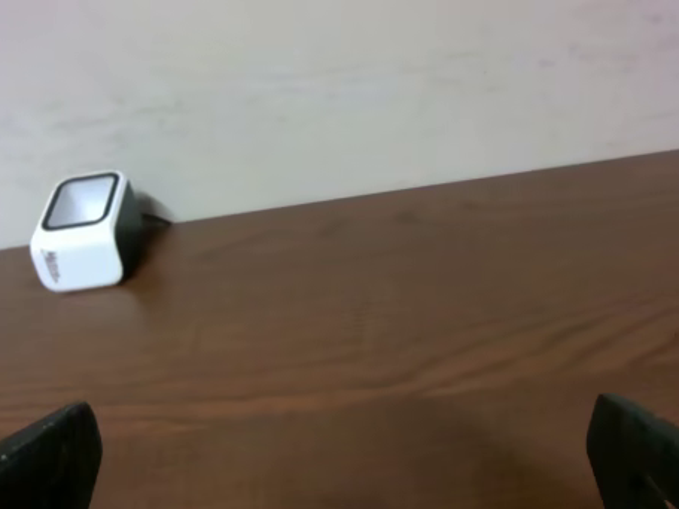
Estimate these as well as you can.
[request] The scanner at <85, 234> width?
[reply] ~5 inches
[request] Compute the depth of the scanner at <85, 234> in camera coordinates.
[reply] ~19 inches
